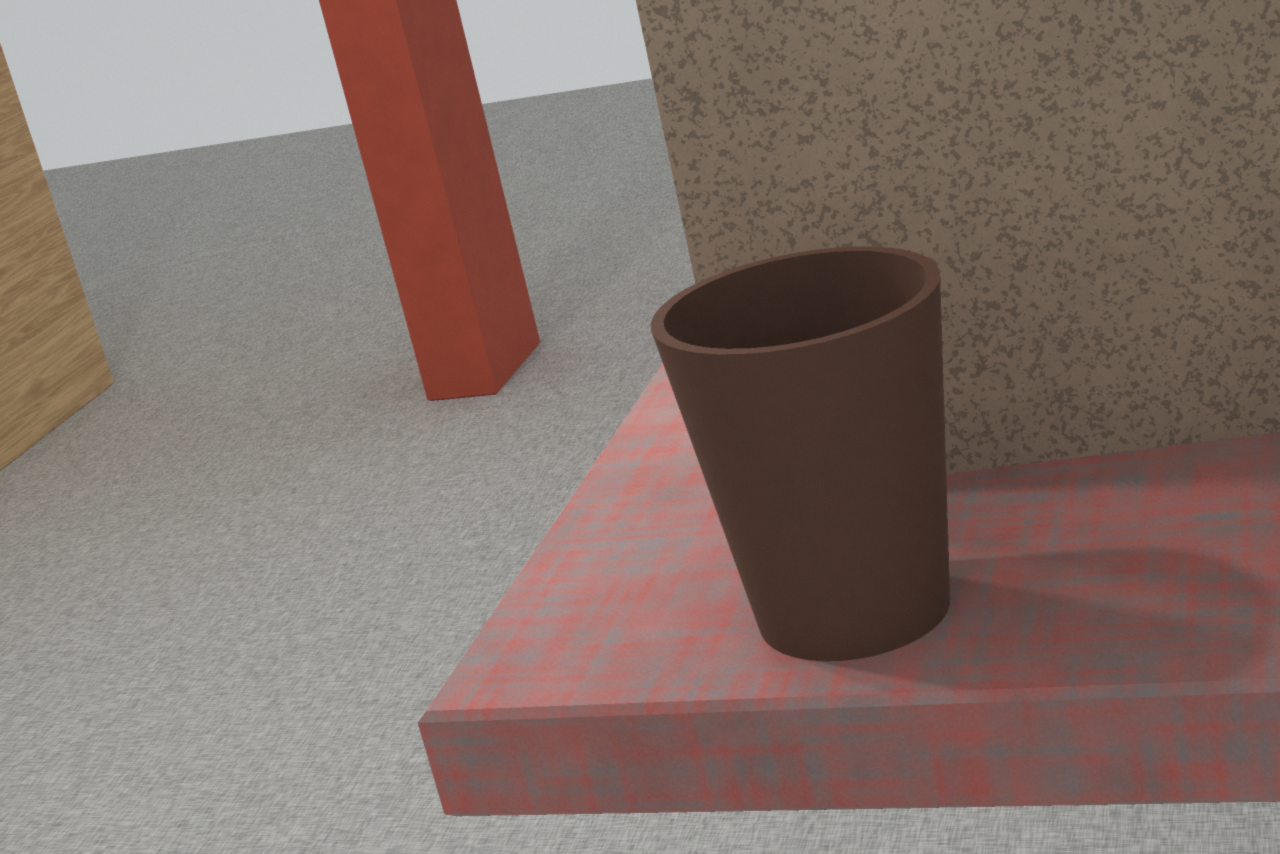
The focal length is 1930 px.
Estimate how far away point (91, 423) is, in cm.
352.9
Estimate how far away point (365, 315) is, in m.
3.796
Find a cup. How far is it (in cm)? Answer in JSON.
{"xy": [822, 440], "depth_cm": 41.1}
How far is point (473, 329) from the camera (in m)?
3.166
